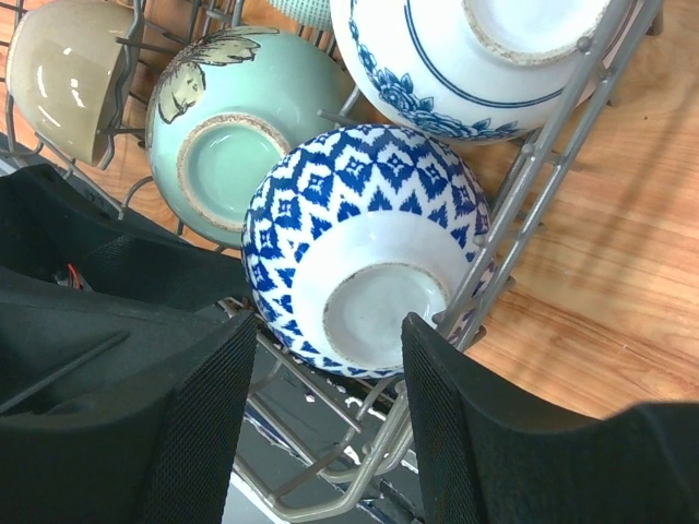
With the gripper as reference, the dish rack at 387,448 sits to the right.
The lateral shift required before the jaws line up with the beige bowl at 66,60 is seventeen centimetres to the left.
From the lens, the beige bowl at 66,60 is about twenty-nine centimetres away.
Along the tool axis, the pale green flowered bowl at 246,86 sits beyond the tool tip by eleven centimetres.
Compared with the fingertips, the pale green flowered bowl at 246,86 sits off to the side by four centimetres to the left.
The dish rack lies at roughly seventeen centimetres from the camera.
